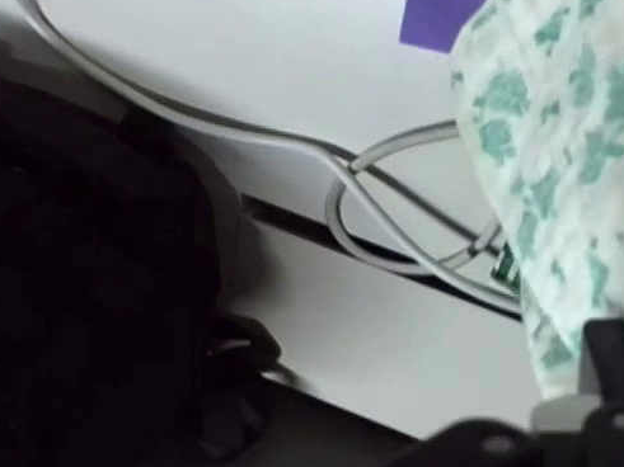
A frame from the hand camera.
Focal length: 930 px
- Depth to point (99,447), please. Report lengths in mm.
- Close to 669 mm.
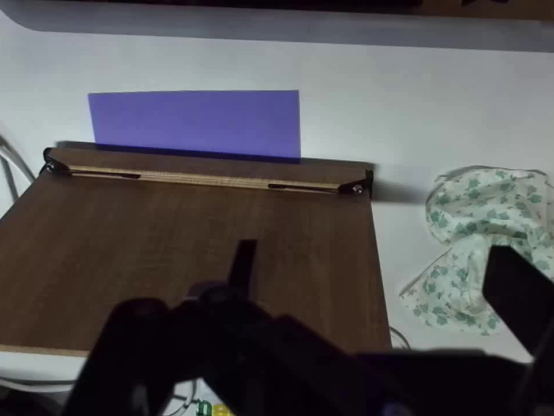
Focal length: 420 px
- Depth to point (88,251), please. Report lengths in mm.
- Close to 431 mm.
